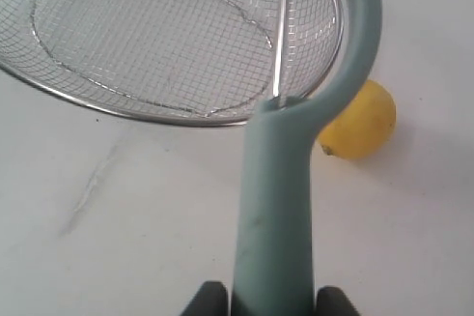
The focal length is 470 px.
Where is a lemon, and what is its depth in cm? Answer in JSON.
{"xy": [364, 126], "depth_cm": 34.1}
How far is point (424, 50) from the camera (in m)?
0.433
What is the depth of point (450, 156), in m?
0.396
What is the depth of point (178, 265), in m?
0.347
